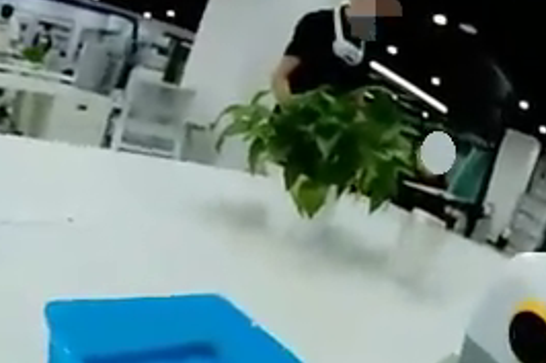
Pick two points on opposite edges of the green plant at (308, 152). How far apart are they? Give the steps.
Real span ≈ 33.2 cm
Edge pixels: (248, 155), (414, 149)
Span in pixels = √((414 - 248)² + (155 - 149)²) = 166 px
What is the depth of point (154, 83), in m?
2.902
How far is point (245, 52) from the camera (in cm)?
313.7
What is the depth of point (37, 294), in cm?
37.2
